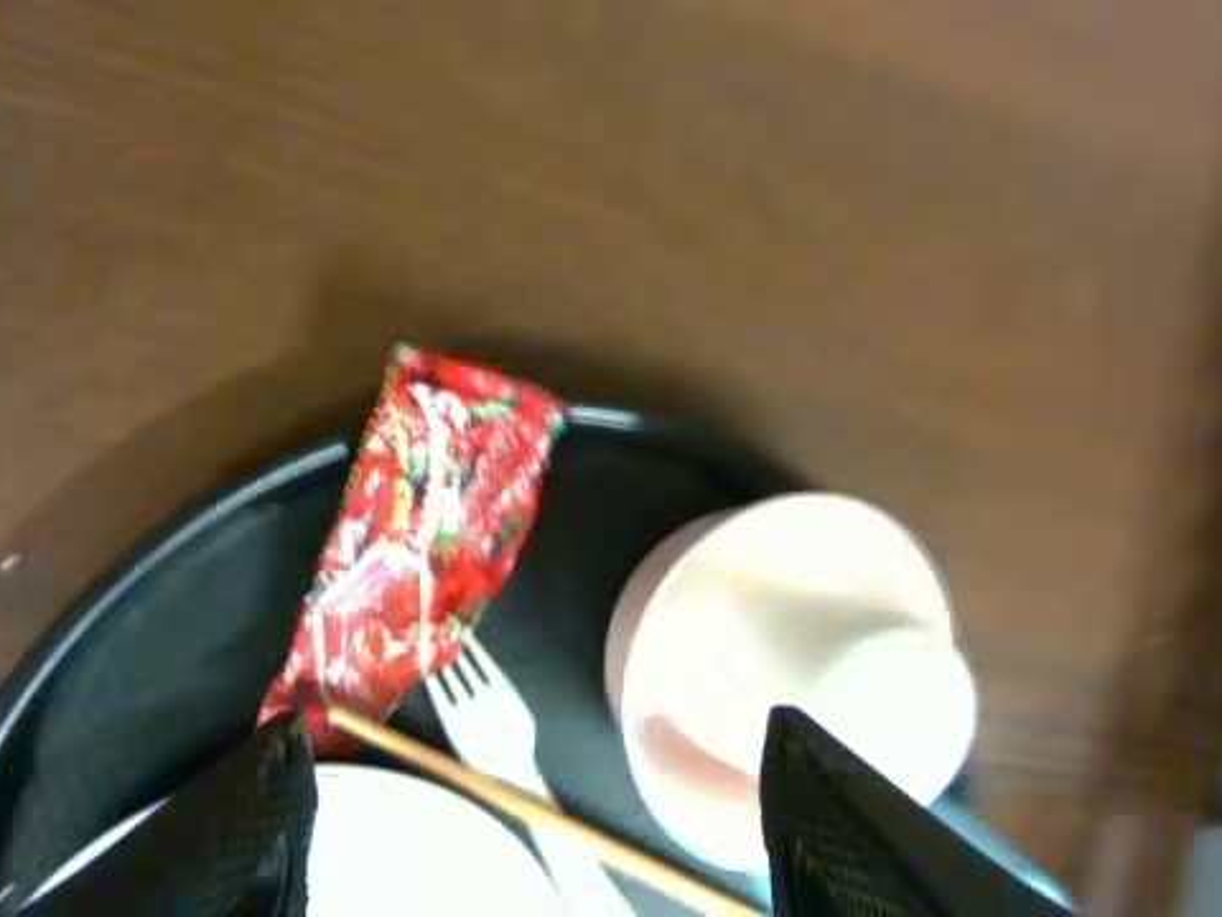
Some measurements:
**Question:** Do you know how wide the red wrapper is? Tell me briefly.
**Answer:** The width of the red wrapper is 5.4cm.

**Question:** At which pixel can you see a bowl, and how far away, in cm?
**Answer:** (785, 673), 24.7cm

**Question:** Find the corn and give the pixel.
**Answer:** I don't see the corn anywhere in the frame.

